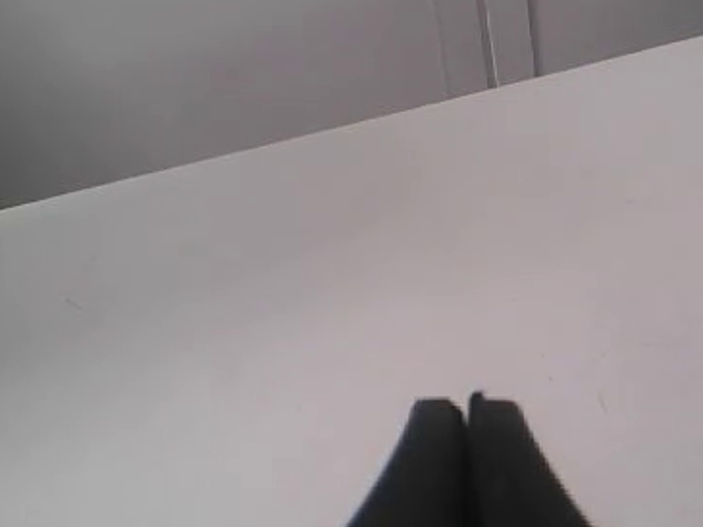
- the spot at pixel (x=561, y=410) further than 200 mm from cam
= Yes.
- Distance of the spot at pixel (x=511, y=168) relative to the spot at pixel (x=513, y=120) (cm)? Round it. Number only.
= 7
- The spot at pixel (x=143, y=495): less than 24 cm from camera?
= No.
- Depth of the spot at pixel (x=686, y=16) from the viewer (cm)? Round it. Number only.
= 120
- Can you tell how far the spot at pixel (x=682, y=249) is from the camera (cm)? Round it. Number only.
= 56
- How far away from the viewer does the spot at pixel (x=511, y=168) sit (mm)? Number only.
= 670
